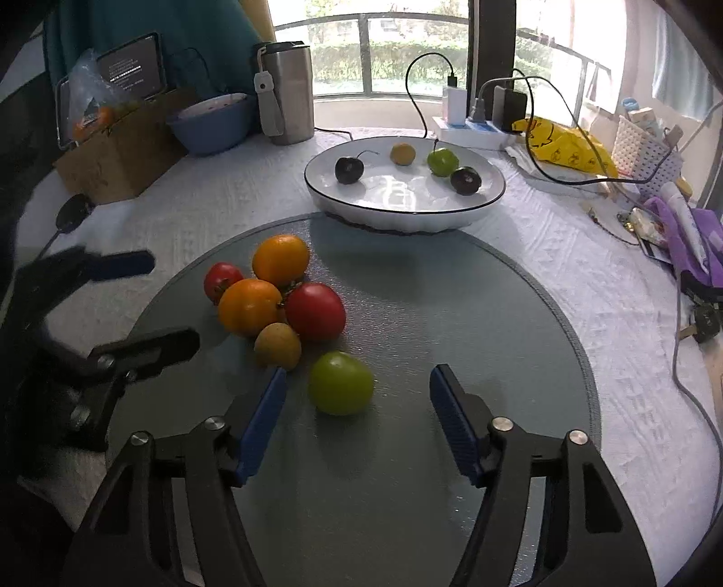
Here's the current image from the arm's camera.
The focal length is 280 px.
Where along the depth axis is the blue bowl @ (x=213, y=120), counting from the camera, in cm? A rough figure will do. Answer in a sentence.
The distance between the lens and the blue bowl @ (x=213, y=120) is 31 centimeters.
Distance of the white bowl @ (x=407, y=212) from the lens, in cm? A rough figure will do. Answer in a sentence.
The range from the camera to the white bowl @ (x=407, y=212) is 17 centimeters.
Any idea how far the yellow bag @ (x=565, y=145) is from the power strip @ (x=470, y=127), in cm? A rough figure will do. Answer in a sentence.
The distance of the yellow bag @ (x=565, y=145) from the power strip @ (x=470, y=127) is about 14 centimeters.
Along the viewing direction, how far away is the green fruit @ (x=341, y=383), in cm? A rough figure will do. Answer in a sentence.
Looking through the camera, the green fruit @ (x=341, y=383) is about 11 centimeters away.
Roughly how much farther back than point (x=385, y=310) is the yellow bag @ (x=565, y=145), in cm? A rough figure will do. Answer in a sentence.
The difference in camera distance, the yellow bag @ (x=565, y=145) minus point (x=385, y=310), is 6 centimeters.
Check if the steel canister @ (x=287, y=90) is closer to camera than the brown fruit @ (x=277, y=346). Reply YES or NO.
NO
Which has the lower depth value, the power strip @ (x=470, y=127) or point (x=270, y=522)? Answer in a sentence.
The nearer to the camera, of the power strip @ (x=470, y=127) and point (x=270, y=522), is point (x=270, y=522).
